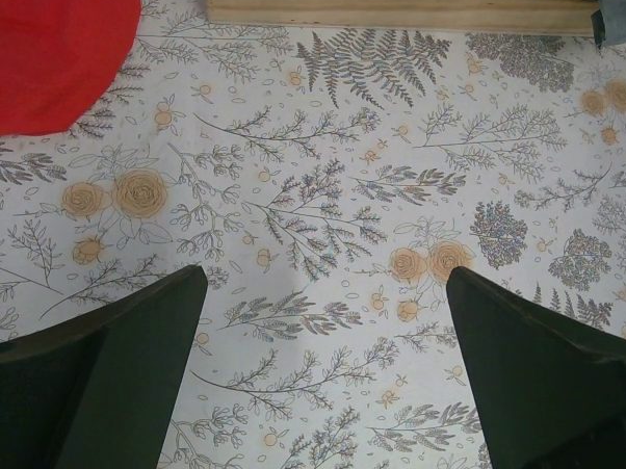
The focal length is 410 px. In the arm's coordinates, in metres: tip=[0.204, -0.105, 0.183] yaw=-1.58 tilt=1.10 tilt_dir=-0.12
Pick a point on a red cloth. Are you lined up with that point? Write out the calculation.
Red cloth: pixel (68, 21)
Where the gripper would land, going straight down: (282, 295)
Error right in the image ~ -0.167 m
Error up in the image ~ 0.197 m
Image right, in the arm's axes = (cos(yaw), sin(yaw)) = (cos(-1.58), sin(-1.58)) = (-0.009, -1.000)
Image up, in the arm's axes = (-sin(yaw), cos(yaw)) = (1.000, -0.009)
Move = error right * image right + error up * image up = -0.167 * (-0.009, -1.000) + 0.197 * (1.000, -0.009) = (0.199, 0.165) m
Target = tip + move = (0.204, -0.105) + (0.199, 0.165) = (0.403, 0.060) m
Length of the move = sqrt(0.199**2 + 0.165**2) = 0.259 m
Lined up (within 0.02 m)? 0.259 >= 0.02, so no
